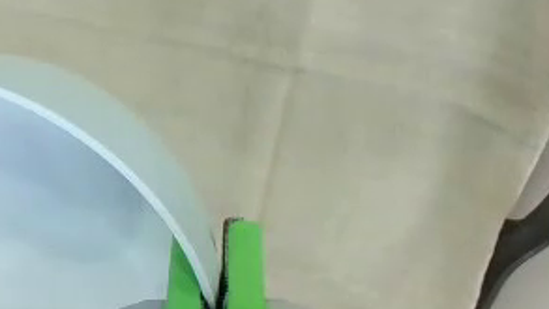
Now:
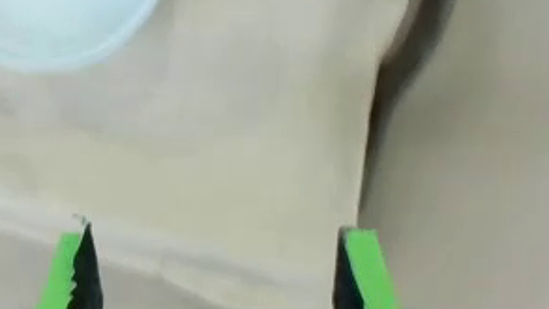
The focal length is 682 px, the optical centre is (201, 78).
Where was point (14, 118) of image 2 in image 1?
hidden
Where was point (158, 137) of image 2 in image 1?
hidden
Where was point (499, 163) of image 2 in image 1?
out of view
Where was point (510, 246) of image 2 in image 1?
out of view
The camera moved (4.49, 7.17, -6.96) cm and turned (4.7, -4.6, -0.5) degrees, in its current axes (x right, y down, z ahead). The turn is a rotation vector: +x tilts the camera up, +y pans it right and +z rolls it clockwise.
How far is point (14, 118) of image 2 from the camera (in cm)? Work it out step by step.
Same point in image 1: hidden, so can't triangulate
Depth by eye ≈ 33.1 cm
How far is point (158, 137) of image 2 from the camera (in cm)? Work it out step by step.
Same point in image 1: hidden, so can't triangulate
Depth by eye ≈ 31.6 cm
